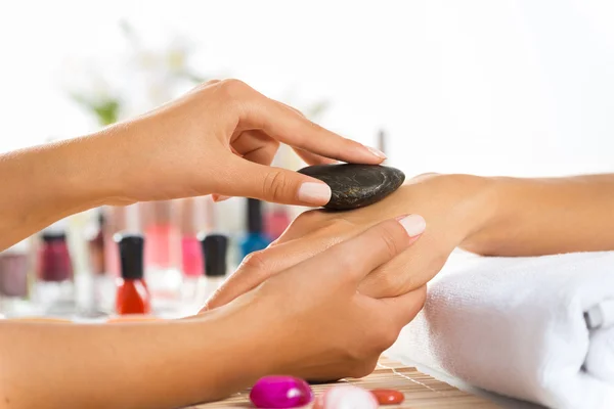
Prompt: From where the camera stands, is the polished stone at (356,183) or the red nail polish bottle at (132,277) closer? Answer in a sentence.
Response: Of the polished stone at (356,183) and the red nail polish bottle at (132,277), the camera is closer to the polished stone.

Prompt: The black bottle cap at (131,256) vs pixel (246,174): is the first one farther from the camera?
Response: Yes

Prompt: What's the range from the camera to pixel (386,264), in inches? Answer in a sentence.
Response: The range from the camera to pixel (386,264) is 27.3 inches.

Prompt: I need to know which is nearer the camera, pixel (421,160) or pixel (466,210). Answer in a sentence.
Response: The nearer to the camera, of pixel (421,160) and pixel (466,210), is pixel (466,210).

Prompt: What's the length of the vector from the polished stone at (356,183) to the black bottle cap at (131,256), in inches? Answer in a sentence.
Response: distance from the polished stone at (356,183) to the black bottle cap at (131,256) is roughly 14.6 inches

